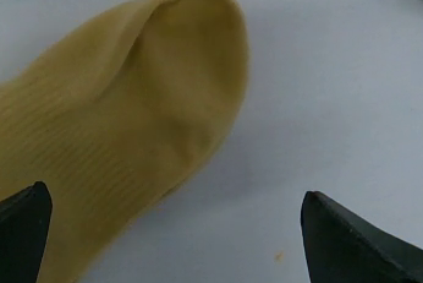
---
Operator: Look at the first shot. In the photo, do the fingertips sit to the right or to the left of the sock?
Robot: Right
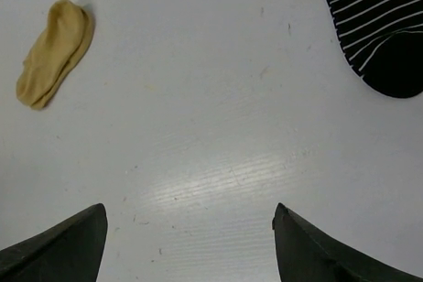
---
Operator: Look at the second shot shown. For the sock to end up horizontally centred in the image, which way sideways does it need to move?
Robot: Left
